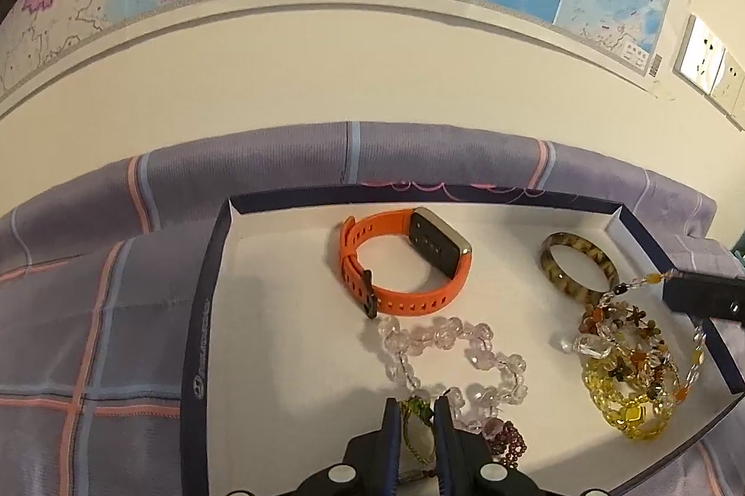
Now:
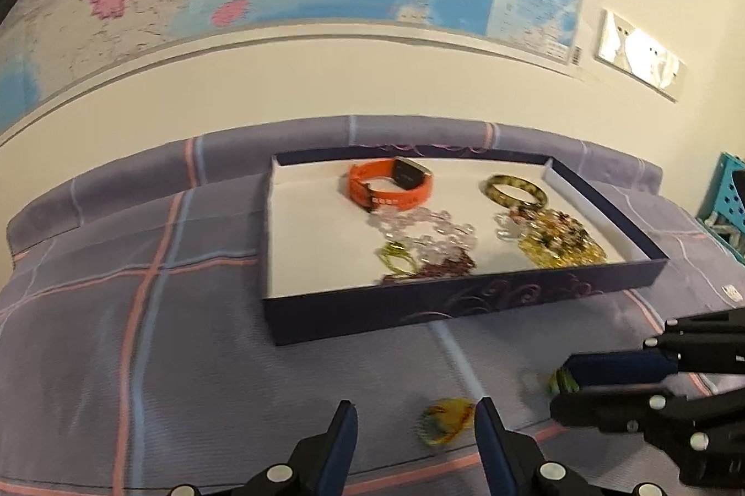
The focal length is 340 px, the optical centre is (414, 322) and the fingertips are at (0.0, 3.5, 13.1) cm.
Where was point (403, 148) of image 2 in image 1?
[427, 189]
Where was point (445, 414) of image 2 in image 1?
out of view
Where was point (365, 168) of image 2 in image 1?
[367, 223]
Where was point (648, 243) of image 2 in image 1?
[730, 365]
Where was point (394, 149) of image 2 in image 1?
[414, 189]
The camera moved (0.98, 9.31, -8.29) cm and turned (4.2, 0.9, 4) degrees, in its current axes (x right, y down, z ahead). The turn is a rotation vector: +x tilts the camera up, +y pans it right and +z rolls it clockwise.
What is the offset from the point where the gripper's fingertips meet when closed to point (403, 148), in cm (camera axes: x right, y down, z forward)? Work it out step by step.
Match in image 1: (427, 189)
Lens distortion: too large to triangulate
Estimated depth ≈ 28.0 cm
Right of the camera ≈ -1.0 cm
Down from the camera ≈ -15.8 cm
Offset = (right, down, depth) − fingertips = (-1.0, -15.8, 28.0) − (0.0, 3.5, 13.1) = (-1.0, -19.3, 14.9) cm
Between the fingers? no
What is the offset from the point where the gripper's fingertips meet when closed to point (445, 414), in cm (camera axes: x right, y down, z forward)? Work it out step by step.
Match in image 1: out of view, so can't triangulate
Estimated depth ≈ 13.5 cm
Right of the camera = (x − centre x) × depth / focal length = (445 − 414) × 13.5 / 340 = 1.2 cm
Down from the camera = (y − centre y) × depth / focal length = (414 − 322) × 13.5 / 340 = 3.7 cm
Offset = (right, down, depth) − fingertips = (1.2, 3.7, 13.5) − (0.0, 3.5, 13.1) = (1.2, 0.2, 0.4) cm
Between the fingers? yes
